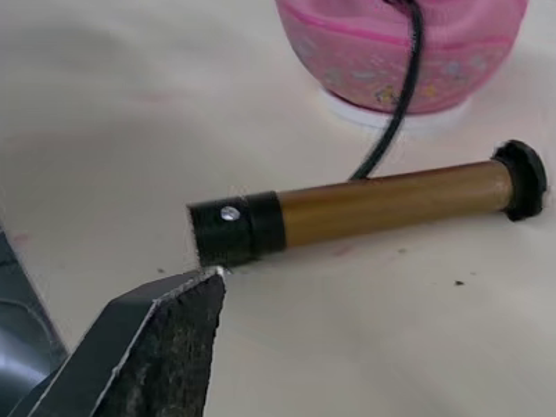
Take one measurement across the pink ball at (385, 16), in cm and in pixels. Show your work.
True span ≈ 15.4 cm
Edges: (280, 16), (522, 16)
Span in the image = 522 − 280 = 242 px
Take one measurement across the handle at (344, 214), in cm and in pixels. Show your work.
True span ≈ 18.8 cm
Edges: (195, 244), (544, 175)
Span in the image = √((544 − 195)² + (244 − 175)²) = 356 px
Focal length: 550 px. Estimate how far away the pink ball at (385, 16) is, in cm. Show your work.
Distance = focal length × true span / span in the image = 550 × 15.4 / 242 = 35.0 cm
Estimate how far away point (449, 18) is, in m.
0.321
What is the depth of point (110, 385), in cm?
6.1
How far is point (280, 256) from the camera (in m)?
0.285
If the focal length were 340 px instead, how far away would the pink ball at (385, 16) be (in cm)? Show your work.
Distance = focal length × true span / span in the image = 340 × 15.4 / 242 = 21.6 cm
